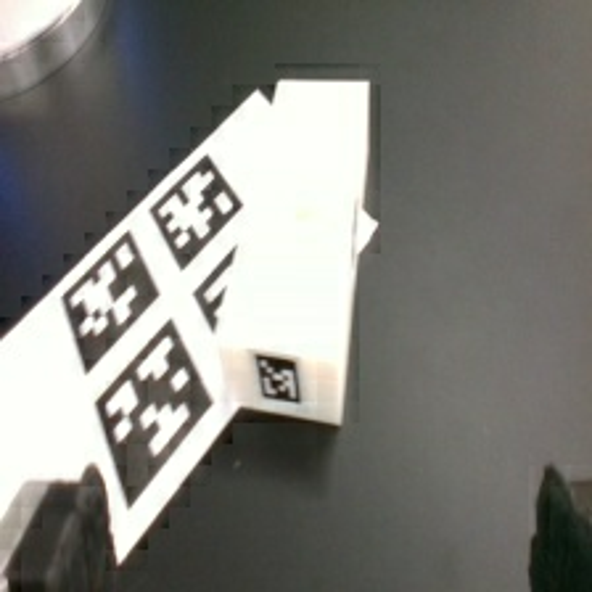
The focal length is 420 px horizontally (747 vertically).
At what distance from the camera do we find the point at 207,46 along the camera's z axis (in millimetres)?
361

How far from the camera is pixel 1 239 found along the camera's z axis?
29.3cm

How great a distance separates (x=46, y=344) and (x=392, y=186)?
215 mm

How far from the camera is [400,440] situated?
19.3cm

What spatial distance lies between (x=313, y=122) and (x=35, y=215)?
0.205 metres

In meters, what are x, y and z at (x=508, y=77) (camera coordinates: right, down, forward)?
(0.144, -0.083, 0.289)

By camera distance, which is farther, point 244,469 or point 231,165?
point 231,165

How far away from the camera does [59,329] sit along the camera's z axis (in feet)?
0.823

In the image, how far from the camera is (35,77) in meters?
0.371

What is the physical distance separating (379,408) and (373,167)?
0.342 feet

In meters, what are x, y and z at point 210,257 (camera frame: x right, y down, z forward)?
(-0.056, -0.012, 0.257)

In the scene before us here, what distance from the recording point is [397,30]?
332mm

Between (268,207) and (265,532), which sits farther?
(268,207)

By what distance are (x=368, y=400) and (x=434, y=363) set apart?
0.114 ft

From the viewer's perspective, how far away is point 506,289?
219 millimetres

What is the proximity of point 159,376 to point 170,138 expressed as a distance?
0.417ft

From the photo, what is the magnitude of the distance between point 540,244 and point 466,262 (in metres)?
0.040

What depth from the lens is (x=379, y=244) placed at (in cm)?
24.3

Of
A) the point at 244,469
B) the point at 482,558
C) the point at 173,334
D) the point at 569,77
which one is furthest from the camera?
the point at 569,77

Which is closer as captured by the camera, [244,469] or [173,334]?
[244,469]

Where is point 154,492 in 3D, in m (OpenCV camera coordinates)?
(-0.069, 0.054, 0.199)

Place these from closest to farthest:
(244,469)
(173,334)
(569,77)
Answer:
(244,469) < (173,334) < (569,77)

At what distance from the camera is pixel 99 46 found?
38.6 centimetres
